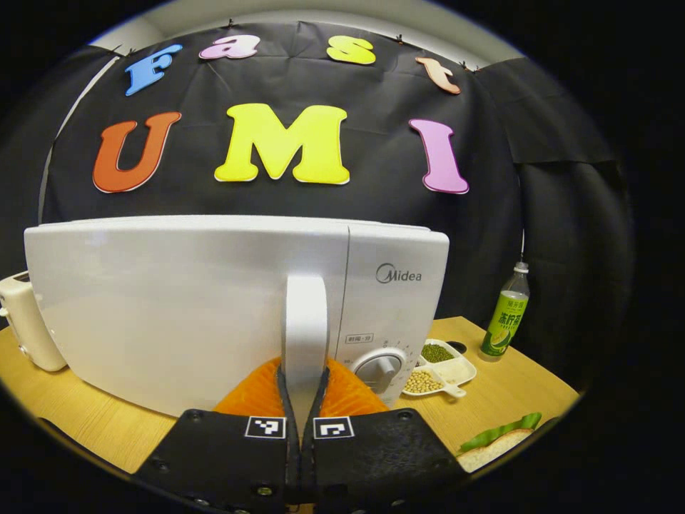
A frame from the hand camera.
For my depth test, please say which of the spot at (391, 198) and the spot at (202, 346) is the farther object. Answer in a sentence.
Answer:
The spot at (391, 198) lies farther out.
For my depth test, please say which of the spot at (419, 205) and the spot at (318, 305) is the farther object. Answer in a sentence.
Answer:
The spot at (419, 205) lies farther out.
For my depth test, please say which of the spot at (268, 350) and the spot at (419, 331) is the farther object. Answer in a sentence.
Answer:
The spot at (419, 331) lies farther out.
Depth to the spot at (302, 372), please. Tell me briefly.
Answer:
0.105m from the camera.
